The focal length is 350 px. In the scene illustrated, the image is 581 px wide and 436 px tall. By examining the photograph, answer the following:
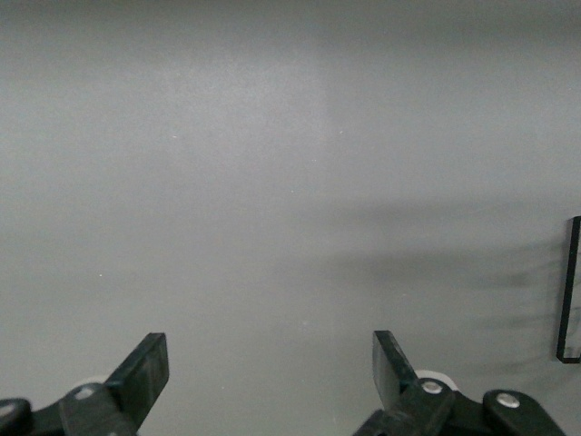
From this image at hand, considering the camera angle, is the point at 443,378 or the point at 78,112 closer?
the point at 78,112

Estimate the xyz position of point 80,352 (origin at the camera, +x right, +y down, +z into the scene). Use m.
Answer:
(-0.359, 0.221, 0.587)

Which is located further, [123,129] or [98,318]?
[98,318]

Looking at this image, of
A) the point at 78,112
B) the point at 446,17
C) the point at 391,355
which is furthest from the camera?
the point at 78,112

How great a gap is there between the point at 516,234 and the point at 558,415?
31.1 centimetres

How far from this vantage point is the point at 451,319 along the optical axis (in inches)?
20.85

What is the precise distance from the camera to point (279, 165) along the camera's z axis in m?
0.494

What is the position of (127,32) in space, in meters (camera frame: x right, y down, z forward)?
(-0.222, -0.254, 0.467)

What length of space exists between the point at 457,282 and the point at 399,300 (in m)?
0.088

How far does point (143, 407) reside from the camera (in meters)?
0.128

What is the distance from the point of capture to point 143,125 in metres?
0.494

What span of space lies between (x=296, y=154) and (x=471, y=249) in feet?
0.937

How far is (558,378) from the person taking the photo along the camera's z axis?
54.0cm

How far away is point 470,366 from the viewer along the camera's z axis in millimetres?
545

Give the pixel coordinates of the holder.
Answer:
(569, 289)

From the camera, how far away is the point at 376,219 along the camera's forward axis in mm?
503

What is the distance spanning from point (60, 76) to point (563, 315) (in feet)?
2.623

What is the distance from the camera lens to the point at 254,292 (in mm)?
541
